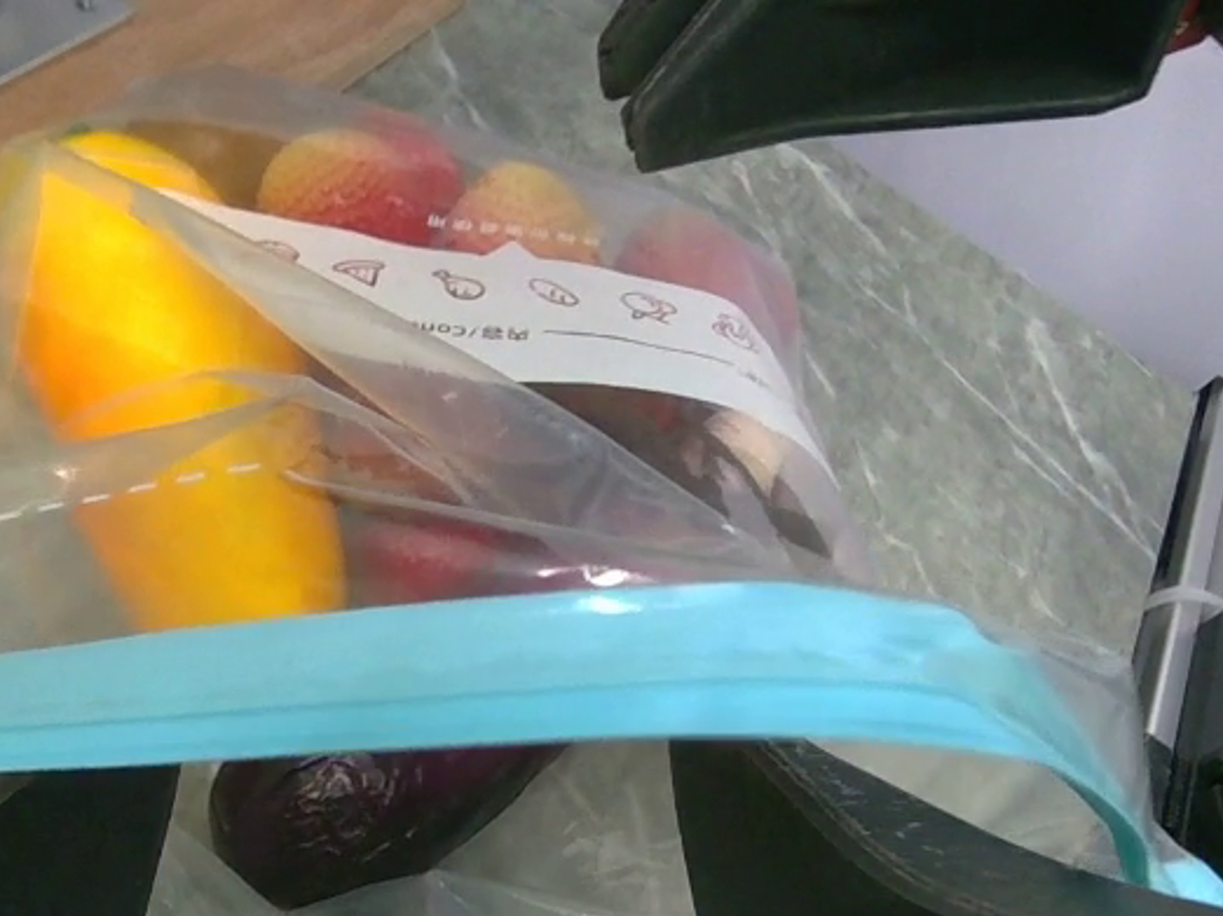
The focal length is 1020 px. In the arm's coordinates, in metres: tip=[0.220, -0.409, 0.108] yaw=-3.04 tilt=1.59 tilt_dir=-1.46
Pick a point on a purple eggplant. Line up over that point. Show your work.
Purple eggplant: pixel (340, 821)
Going straight down, the gripper lands at: (354, 816)
Gap right in the image ≈ -0.002 m
Gap up in the image ≈ 0.000 m
Image right, in the arm's axes = (cos(yaw), sin(yaw)) = (cos(-3.04), sin(-3.04)) = (-0.995, -0.101)
Image up, in the arm's axes = (-sin(yaw), cos(yaw)) = (0.101, -0.995)
Move = gap right × image right + gap up × image up = -0.002 × (-0.995, -0.101) + 0.000 × (0.101, -0.995) = (0.002, 0.000) m
Goal = tip + move = (0.220, -0.409) + (0.002, 0.000) = (0.222, -0.409) m
Distance to move = √(0.002² + 0.000²) = 0.002 m
Lined up before moving (within 0.02 m)? 0.002 < 0.02, so yes
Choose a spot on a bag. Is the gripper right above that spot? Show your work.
Bag: pixel (340, 481)
Going straight down, the gripper lands at: (354, 816)
Gap right in the image ≈ -0.018 m
Gap up in the image ≈ 0.020 m
Image right, in the arm's axes = (cos(yaw), sin(yaw)) = (cos(-3.04), sin(-3.04)) = (-0.995, -0.101)
Image up, in the arm's axes = (-sin(yaw), cos(yaw)) = (0.101, -0.995)
Move = gap right × image right + gap up × image up = -0.018 × (-0.995, -0.101) + 0.020 × (0.101, -0.995) = (0.020, -0.018) m
Goal = tip + move = (0.220, -0.409) + (0.020, -0.018) = (0.240, -0.427) m
Distance to move = √(0.020² + (-0.018)²) = 0.027 m
Lined up (within 0.02 m)? 0.027 ≥ 0.02, so no
